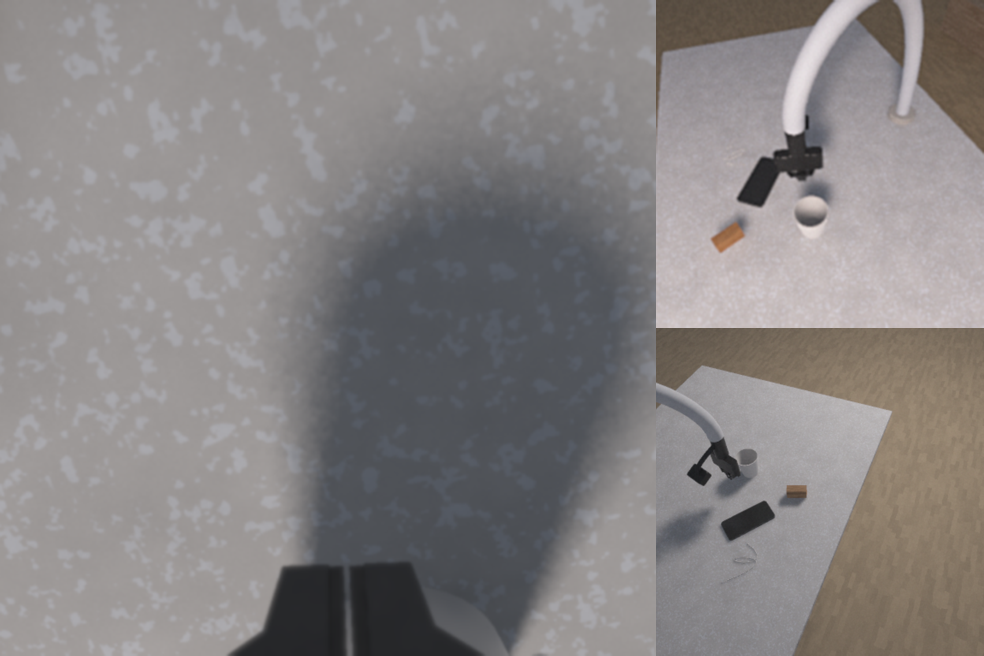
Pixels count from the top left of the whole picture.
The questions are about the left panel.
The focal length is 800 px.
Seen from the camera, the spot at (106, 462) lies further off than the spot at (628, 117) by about 1.2in.
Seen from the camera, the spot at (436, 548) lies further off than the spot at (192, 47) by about 1.9in.
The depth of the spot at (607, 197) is 6.8in.
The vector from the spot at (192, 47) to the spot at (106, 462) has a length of 3.9in.
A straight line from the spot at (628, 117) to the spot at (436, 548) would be 4.5in long.
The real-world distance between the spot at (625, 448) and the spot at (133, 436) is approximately 4.7in.
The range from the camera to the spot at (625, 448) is 7.8in.
